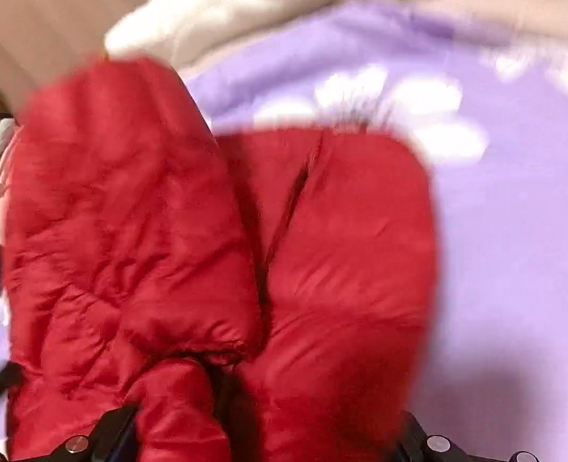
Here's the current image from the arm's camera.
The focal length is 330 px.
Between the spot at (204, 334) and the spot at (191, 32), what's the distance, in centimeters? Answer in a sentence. I'd say 51.3cm.
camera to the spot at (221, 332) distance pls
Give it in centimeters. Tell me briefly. Estimated at 10.2cm.
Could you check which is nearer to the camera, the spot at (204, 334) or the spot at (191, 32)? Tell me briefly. The spot at (204, 334), it seems.
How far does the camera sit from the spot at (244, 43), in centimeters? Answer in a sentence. The depth is 36.3cm.
